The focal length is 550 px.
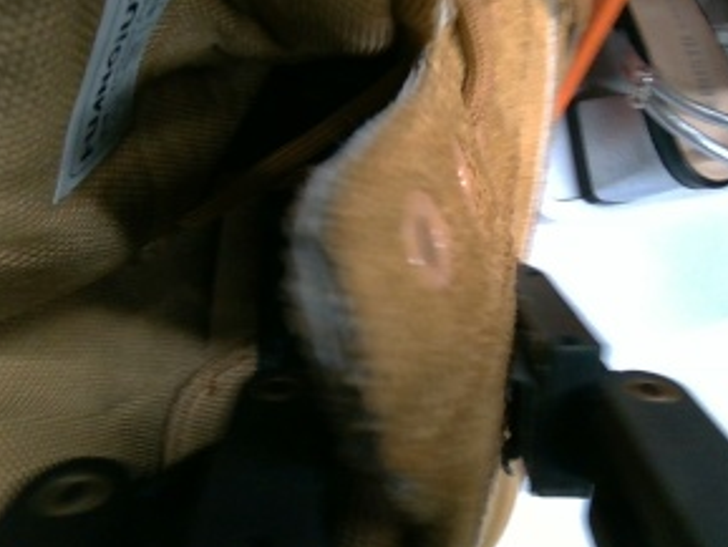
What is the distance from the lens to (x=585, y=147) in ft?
0.815

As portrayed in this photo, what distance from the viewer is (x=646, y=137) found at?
0.229 m

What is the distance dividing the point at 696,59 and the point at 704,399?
0.191 metres

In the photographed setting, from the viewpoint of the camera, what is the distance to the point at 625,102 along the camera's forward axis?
226 mm

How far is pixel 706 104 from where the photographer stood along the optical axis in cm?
20.5

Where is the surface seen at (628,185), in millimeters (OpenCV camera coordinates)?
(121, -40, 244)

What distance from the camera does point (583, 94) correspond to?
241 mm

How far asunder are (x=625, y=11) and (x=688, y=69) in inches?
1.33

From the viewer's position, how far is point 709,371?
0.302 metres

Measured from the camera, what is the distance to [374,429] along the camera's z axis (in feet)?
0.222

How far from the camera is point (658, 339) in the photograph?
0.287 m

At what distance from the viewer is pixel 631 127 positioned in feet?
0.760

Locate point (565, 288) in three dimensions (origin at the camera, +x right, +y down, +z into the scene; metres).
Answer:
(0.099, 0.007, 0.264)

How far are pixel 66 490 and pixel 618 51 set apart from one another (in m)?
0.231

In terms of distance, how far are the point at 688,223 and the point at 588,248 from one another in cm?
7.6

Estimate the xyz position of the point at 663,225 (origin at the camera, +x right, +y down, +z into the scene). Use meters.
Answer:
(0.164, -0.026, 0.290)
